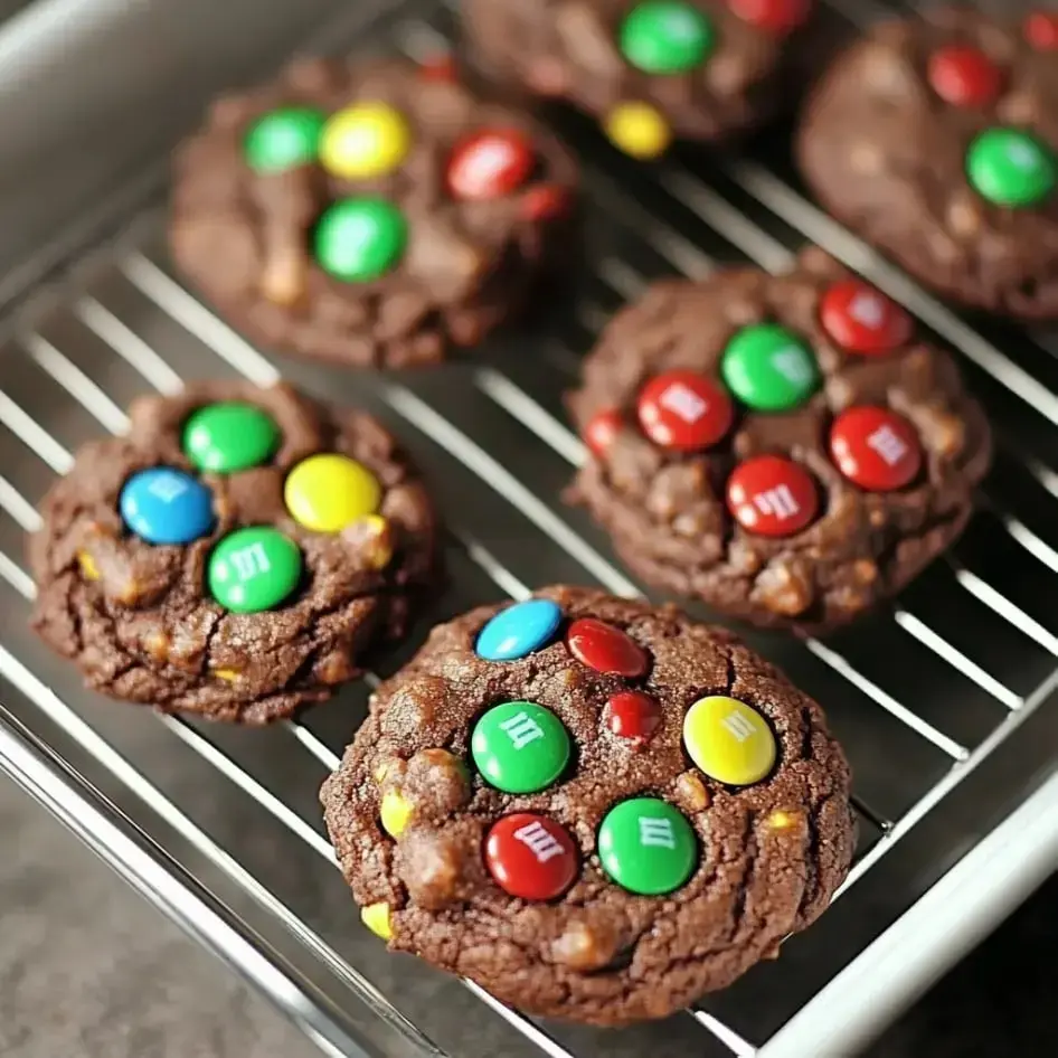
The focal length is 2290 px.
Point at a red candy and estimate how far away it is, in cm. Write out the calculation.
Location: (685, 411)
Edge pixels: (639, 403), (731, 419)
Apparent span = sqrt((731 - 639)^2 + (419 - 403)^2) = 93 px
True span ≈ 1.4 cm
Distance from the camera = focal length * true span / apparent span = 2290 * 1.4 / 93 = 34.5 cm
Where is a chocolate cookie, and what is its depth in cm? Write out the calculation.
Location: (591, 806)
Edge pixels: (322, 793), (850, 820)
Apparent span = sqrt((850 - 322)^2 + (820 - 793)^2) = 529 px
True span ≈ 6.8 cm
Distance from the camera = focal length * true span / apparent span = 2290 * 6.8 / 529 = 29.4 cm
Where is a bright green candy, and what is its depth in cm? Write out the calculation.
Location: (520, 747)
Edge pixels: (471, 739), (568, 754)
Apparent span = sqrt((568 - 471)^2 + (754 - 739)^2) = 98 px
True span ≈ 1.3 cm
Distance from the camera = focal length * true span / apparent span = 2290 * 1.3 / 98 = 30.4 cm
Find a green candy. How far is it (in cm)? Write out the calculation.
Location: (770, 368)
Edge pixels: (726, 349), (815, 388)
Apparent span = sqrt((815 - 726)^2 + (388 - 349)^2) = 97 px
True span ≈ 1.4 cm
Distance from the camera = focal length * true span / apparent span = 2290 * 1.4 / 97 = 33.1 cm
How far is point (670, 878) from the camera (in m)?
0.29
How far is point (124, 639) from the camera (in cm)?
31.7
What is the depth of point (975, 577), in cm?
34.4
